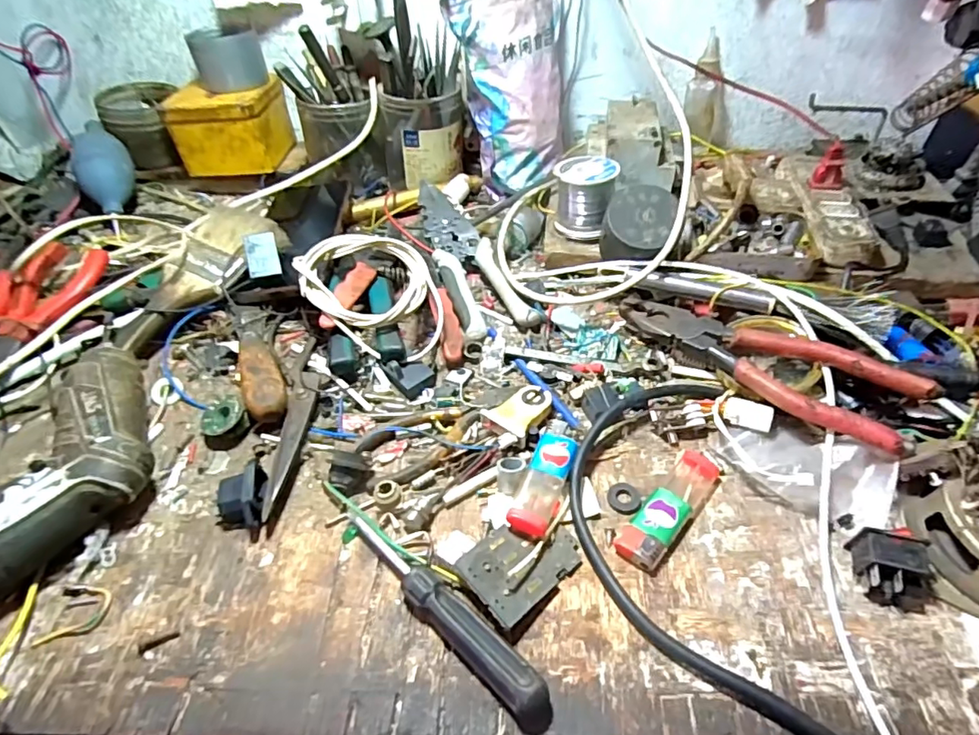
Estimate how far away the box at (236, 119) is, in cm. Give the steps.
Edges: (165, 125), (292, 125)
Real size ≈ 13.4 cm
Apparent size = 292 - 165 = 127 px
Focal length ≈ 550 px
Distance = focal length * real size / apparent size = 550 * 13.4 / 127 = 58.0 cm
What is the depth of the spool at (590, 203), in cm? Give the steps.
Edges: (586, 155), (586, 241)
Real size ≈ 7.4 cm
Apparent size = 241 - 155 = 86 px
Distance = focal length * real size / apparent size = 550 * 7.4 / 86 = 47.3 cm
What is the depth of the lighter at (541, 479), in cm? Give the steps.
Edges: (565, 435), (522, 537)
Real size ≈ 6.5 cm
Apparent size = sqrt((565 - 522)^2 + (537 - 435)^2) = 111 px
Distance = focal length * real size / apparent size = 550 * 6.5 / 111 = 32.2 cm
